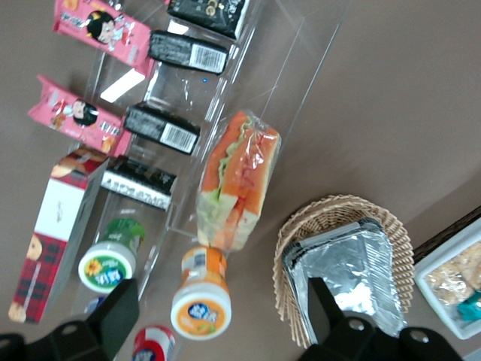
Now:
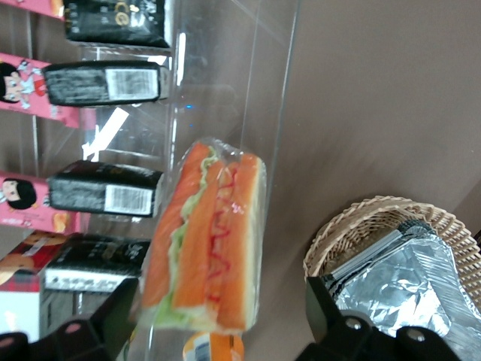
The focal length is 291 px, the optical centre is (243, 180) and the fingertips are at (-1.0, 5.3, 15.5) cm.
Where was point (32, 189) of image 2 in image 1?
[95, 112]
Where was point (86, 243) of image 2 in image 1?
[131, 163]
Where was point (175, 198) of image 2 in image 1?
[222, 142]
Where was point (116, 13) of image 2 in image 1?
[208, 6]
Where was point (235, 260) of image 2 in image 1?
[257, 183]
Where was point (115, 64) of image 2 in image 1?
[200, 42]
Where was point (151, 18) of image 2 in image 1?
[230, 16]
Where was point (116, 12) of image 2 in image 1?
[207, 5]
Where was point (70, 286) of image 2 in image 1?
[117, 189]
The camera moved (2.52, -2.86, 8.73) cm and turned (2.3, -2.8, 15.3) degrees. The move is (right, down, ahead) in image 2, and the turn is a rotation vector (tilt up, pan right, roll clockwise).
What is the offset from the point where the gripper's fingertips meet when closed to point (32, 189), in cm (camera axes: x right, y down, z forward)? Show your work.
In image 1: (95, 112)
Lens distortion: small
With the camera's turn undone = (95, 112) rotated by (-2.3, 2.8, -15.3) degrees = (102, 164)
Disparity in x = 102 - 32 = 70 px
Pixels from centre = 102 - 243 = -141 px
Depth = (focal length × move right - pixels from centre × move ahead) / disparity = (291 × 2.52 - (-141) × 8.73) / 70 = (733.32 - (-1230.93)) / 70 = 1964.25 / 70 = 28.1 cm
Right of the camera ≈ -20.7 cm
Down from the camera ≈ 0.8 cm
Offset = (right, down, depth) - fingertips = (-20.7, 0.8, 28.1) - (-1.0, 5.3, 15.5) = (-19.7, -4.5, 12.6) cm
Would the fingertips close on that exact spot? no
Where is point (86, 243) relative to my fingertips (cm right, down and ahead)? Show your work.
In image 1: (131, 163)
Lens distortion: small
With the camera's turn undone = (131, 163) rotated by (-2.3, 2.8, -15.3) degrees = (148, 203)
Disparity in x = 148 - 86 = 62 px
Pixels from centre = 148 - 243 = -95 px
Depth = (focal length × move right - pixels from centre × move ahead) / disparity = (291 × 2.52 - (-95) × 8.73) / 62 = (733.32 - (-829.35)) / 62 = 1562.67 / 62 = 25.2 cm
Right of the camera ≈ -13.8 cm
Down from the camera ≈ 5.5 cm
Offset = (right, down, depth) - fingertips = (-13.8, 5.5, 25.2) - (-1.0, 5.3, 15.5) = (-12.8, 0.2, 9.7) cm
Would the fingertips close on that exact spot? no
